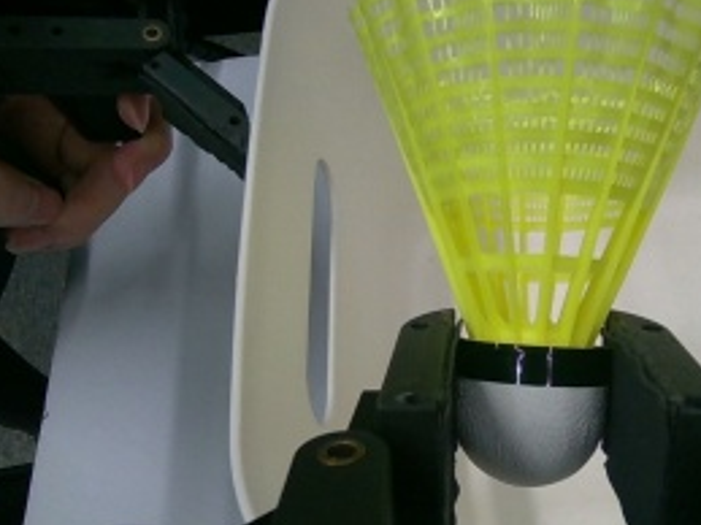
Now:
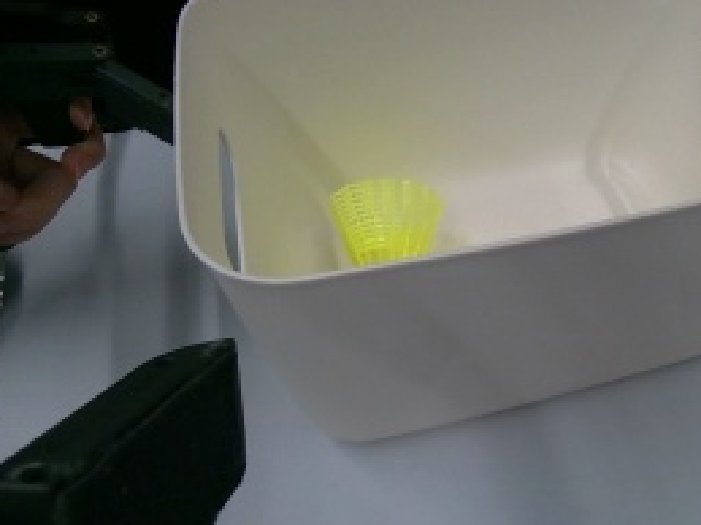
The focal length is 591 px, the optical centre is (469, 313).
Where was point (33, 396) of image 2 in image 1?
[92, 418]
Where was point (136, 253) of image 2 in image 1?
[215, 241]
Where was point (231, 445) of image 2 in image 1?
on the gripper
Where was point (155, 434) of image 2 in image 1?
on the gripper
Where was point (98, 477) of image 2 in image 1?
on the gripper
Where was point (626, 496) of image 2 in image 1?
out of view
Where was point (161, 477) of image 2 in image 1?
on the gripper
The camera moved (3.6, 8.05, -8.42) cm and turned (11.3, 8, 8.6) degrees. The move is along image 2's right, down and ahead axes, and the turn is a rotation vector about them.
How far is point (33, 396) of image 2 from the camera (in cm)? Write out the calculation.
Same point in image 1: (92, 418)
Lens distortion: small
With the camera's turn undone = (92, 418) rotated by (-11.3, -8, -8.6) degrees = (-36, 638)
Shift in y = 638 − 396 = 242 px
Pixels from centre = 638 − 313 = 325 px
Depth = (focal length × move down − pixels from centre × move ahead) / shift = (591 × 8.05 − 325 × (-8.42)) / 242 = (4757.55 − (-2736.5)) / 242 = 7494.05 / 242 = 31.0 cm
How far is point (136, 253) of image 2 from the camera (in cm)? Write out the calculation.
Same point in image 1: (215, 241)
Lens distortion: small
With the camera's turn undone = (215, 241) rotated by (-11.3, -8, -8.6) degrees = (110, 405)
Shift in y = 405 − 253 = 152 px
Pixels from centre = 405 − 313 = 92 px
Depth = (focal length × move down − pixels from centre × move ahead) / shift = (591 × 8.05 − 92 × (-8.42)) / 152 = (4757.55 − (-774.64)) / 152 = 5532.19 / 152 = 36.4 cm
